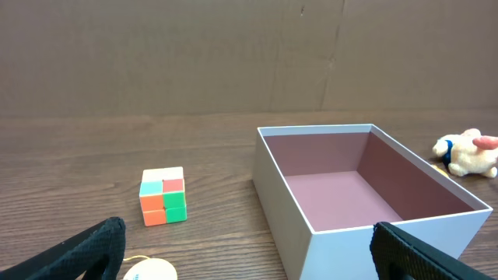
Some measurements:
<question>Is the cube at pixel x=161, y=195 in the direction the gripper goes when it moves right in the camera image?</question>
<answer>No.</answer>
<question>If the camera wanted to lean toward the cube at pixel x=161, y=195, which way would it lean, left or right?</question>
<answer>Left.</answer>
